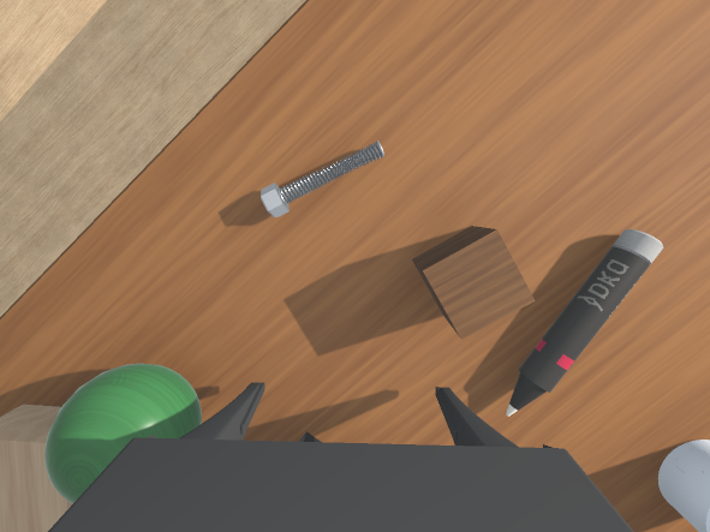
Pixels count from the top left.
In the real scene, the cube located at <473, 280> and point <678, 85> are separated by 128 millimeters, point to point.
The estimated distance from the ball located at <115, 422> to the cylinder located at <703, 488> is 248 millimeters.
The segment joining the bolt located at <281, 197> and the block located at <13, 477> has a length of 176 millimeters.
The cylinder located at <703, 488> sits 161 millimeters from the camera.
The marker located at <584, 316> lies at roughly 156 millimeters from the camera.
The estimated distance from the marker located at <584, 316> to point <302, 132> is 150 millimeters.
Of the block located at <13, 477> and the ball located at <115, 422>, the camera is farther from the block.
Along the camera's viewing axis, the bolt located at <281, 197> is 156 millimeters out.
